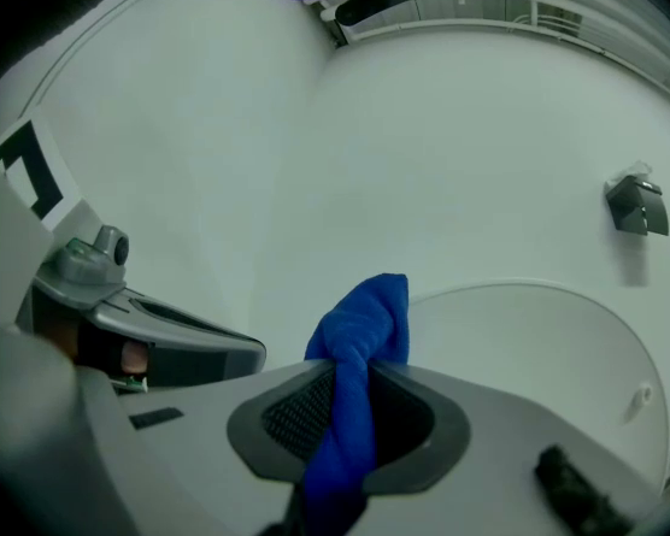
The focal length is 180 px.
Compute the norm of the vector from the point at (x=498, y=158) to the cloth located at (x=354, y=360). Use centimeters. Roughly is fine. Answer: roughly 55 cm
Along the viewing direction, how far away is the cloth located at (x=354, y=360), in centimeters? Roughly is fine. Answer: roughly 10 cm
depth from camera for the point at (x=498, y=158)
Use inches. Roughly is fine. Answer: roughly 12 in
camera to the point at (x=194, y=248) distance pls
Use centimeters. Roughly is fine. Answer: roughly 41 cm
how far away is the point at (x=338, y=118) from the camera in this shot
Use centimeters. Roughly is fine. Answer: roughly 57 cm
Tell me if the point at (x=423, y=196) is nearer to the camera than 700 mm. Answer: yes
